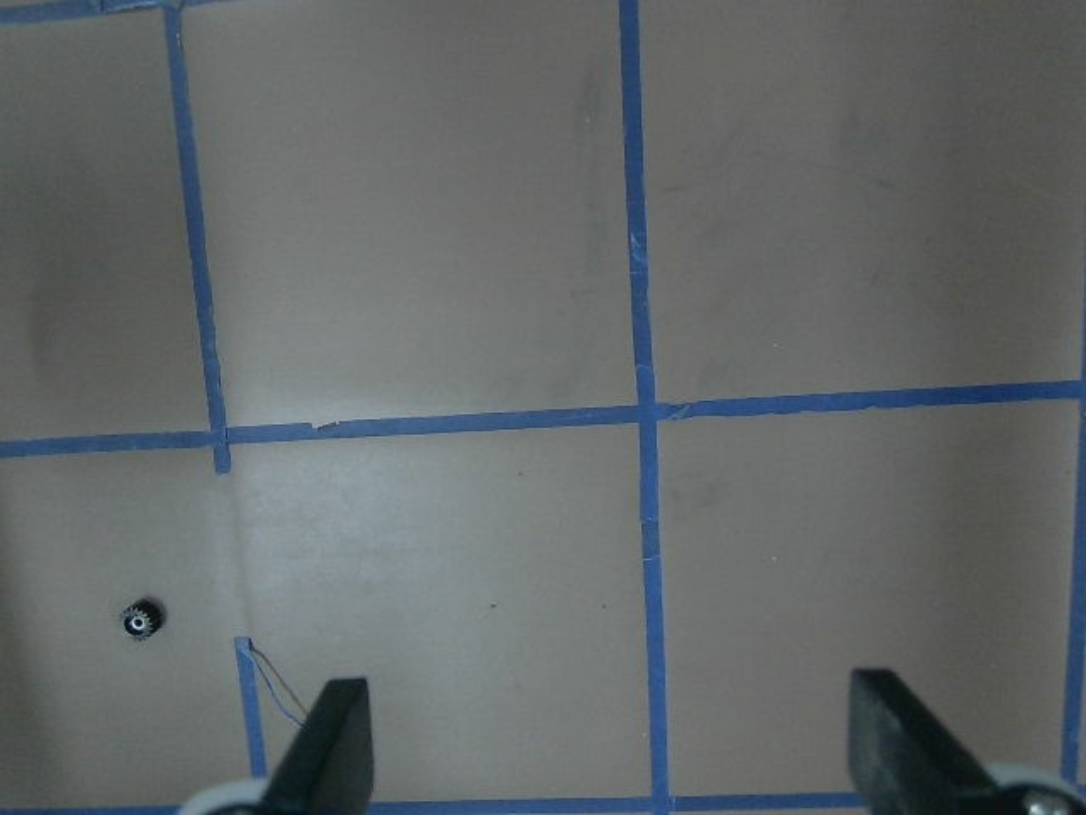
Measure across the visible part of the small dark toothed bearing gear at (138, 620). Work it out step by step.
Physical size ≈ 2.7 cm
Opposite edges: (125, 632), (160, 604)
Size in the image = √((160 - 125)² + (632 - 604)²) = 45 px
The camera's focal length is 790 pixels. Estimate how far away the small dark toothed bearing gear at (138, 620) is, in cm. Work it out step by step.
Depth = focal length × physical size / size in the image = 790 × 2.7 / 45 = 47.4 cm
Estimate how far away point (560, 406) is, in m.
0.443
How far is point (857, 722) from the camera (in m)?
0.141
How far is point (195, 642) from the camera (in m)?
0.479
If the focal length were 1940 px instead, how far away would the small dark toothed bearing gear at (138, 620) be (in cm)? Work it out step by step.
Depth = focal length × physical size / size in the image = 1940 × 2.7 / 45 = 116.4 cm
